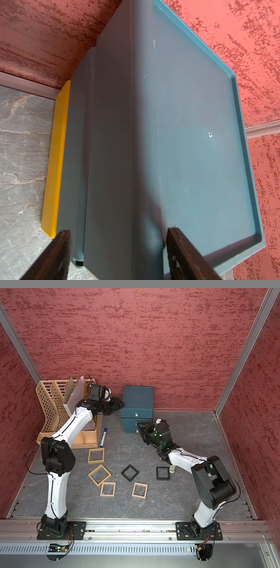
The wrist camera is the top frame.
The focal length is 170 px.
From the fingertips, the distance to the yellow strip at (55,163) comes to 16.9 centimetres.
